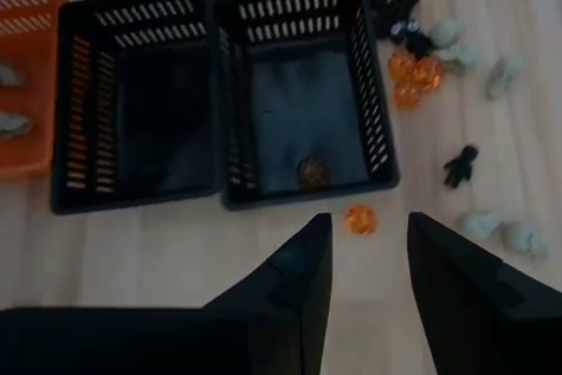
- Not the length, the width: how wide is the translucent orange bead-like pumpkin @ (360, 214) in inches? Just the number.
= 0.9
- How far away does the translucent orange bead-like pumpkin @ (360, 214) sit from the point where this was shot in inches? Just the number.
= 11.0
